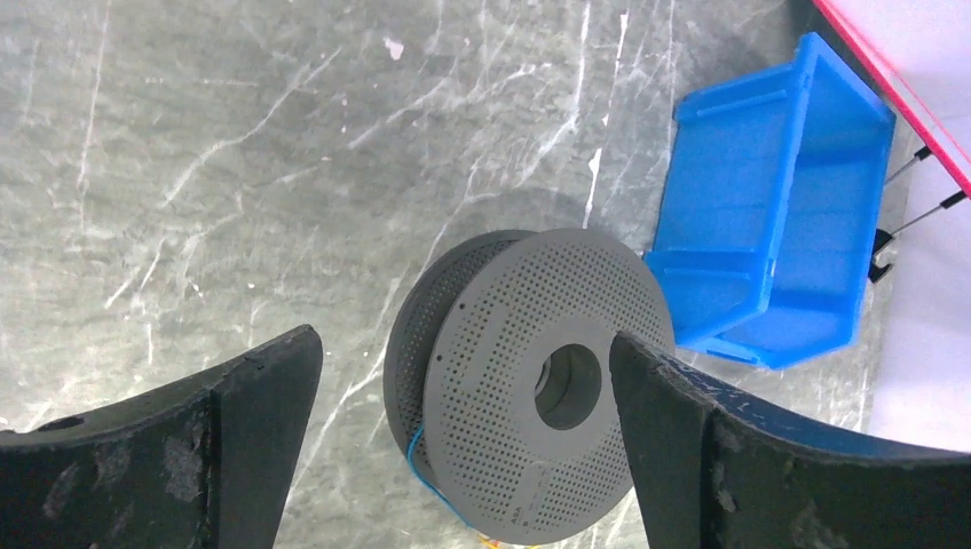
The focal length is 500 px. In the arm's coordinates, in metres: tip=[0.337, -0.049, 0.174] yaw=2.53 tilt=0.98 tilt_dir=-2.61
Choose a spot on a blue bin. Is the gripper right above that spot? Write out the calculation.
Blue bin: pixel (757, 260)
Spot straight below the gripper: (324, 297)
Error right in the picture ≈ 0.262 m
Error up in the picture ≈ 0.025 m
Picture right, in the arm's axes = (cos(yaw), sin(yaw)) = (cos(2.53), sin(2.53)) = (-0.819, 0.574)
Picture up, in the arm's axes = (-sin(yaw), cos(yaw)) = (-0.574, -0.819)
Move = error right × picture right + error up × picture up = 0.262 × (-0.819, 0.574) + 0.025 × (-0.574, -0.819) = (-0.229, 0.130) m
Target = tip + move = (0.337, -0.049) + (-0.229, 0.130) = (0.108, 0.081) m
Distance to move = √((-0.229)² + 0.130²) = 0.263 m
Lined up (within 0.02 m)? 0.263 ≥ 0.02, so no
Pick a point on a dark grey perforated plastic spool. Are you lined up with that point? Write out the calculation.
Dark grey perforated plastic spool: pixel (447, 277)
Spot straight below the gripper: (324, 297)
Error right in the picture ≈ 0.077 m
Error up in the picture ≈ 0.012 m
Picture right, in the arm's axes = (cos(yaw), sin(yaw)) = (cos(2.53), sin(2.53)) = (-0.819, 0.574)
Picture up, in the arm's axes = (-sin(yaw), cos(yaw)) = (-0.574, -0.819)
Move = error right × picture right + error up × picture up = 0.077 × (-0.819, 0.574) + 0.012 × (-0.574, -0.819) = (-0.070, 0.034) m
Target = tip + move = (0.337, -0.049) + (-0.070, 0.034) = (0.267, -0.015) m
Distance to move = √((-0.070)² + 0.034²) = 0.078 m
Lined up (within 0.02 m)? 0.078 ≥ 0.02, so no
